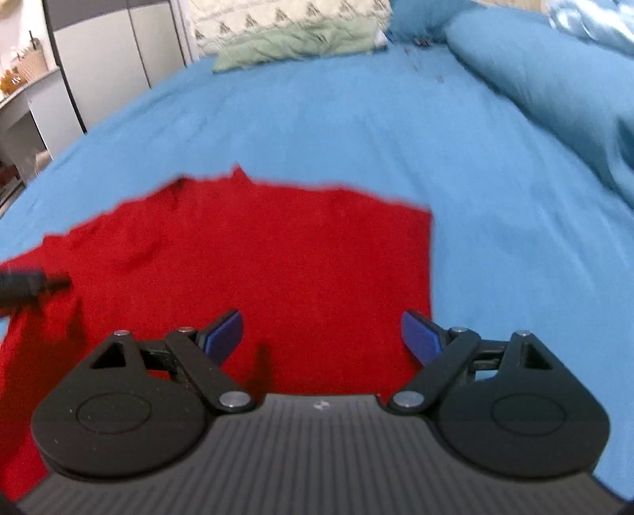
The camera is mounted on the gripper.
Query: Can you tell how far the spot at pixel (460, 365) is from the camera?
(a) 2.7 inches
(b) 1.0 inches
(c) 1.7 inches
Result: (a) 2.7 inches
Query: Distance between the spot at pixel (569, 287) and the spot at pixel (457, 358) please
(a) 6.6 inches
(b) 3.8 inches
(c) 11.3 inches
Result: (a) 6.6 inches
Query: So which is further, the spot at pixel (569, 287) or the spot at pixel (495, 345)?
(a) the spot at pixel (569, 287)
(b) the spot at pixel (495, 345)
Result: (a) the spot at pixel (569, 287)
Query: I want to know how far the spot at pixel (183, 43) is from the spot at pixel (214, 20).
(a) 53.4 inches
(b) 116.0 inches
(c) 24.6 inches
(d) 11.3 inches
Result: (d) 11.3 inches
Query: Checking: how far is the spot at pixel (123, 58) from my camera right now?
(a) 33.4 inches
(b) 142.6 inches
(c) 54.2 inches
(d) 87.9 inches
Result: (a) 33.4 inches
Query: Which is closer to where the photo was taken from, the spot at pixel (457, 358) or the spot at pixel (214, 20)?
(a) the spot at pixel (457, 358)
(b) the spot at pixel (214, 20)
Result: (a) the spot at pixel (457, 358)
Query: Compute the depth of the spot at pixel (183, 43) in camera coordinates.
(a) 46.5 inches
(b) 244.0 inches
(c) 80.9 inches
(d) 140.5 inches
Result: (a) 46.5 inches
